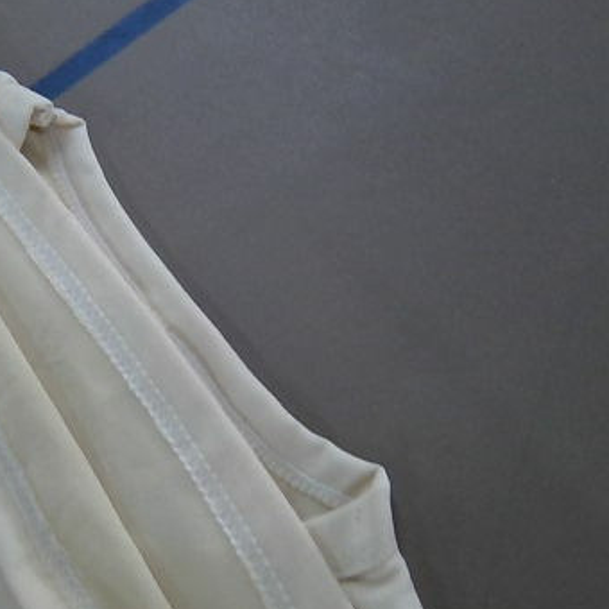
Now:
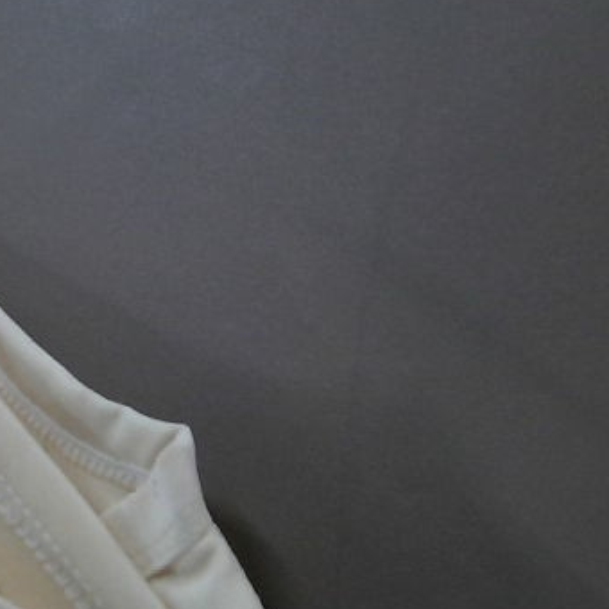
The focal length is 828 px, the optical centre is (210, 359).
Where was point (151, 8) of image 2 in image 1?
[387, 89]
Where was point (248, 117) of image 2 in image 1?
[461, 203]
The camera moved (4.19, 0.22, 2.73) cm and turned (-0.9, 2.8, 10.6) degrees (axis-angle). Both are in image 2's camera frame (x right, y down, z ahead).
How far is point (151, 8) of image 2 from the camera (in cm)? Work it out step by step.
Match in image 1: (387, 89)
Lens distortion: small
Without the rotation = (387, 89) rotated by (0.9, -2.8, -10.6) degrees = (293, 53)
Parallax in x = 293 - 151 = 142 px
Pixels from centre = 293 - 210 = 83 px
Depth = (focal length * move right - pixels from centre * move ahead) / parallax = (828 * 4.19 - 83 * 2.73) / 142 = (3469.32 - 226.59) / 142 = 3242.73 / 142 = 22.8 cm
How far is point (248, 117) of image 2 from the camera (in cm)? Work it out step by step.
Match in image 1: (461, 203)
Lens distortion: small
Without the rotation = (461, 203) rotated by (0.9, -2.8, -10.6) degrees = (385, 152)
Parallax in x = 385 - 248 = 137 px
Pixels from centre = 385 - 210 = 175 px
Depth = (focal length * move right - pixels from centre * move ahead) / parallax = (828 * 4.19 - 175 * 2.73) / 137 = (3469.32 - 477.75) / 137 = 2991.57 / 137 = 21.8 cm
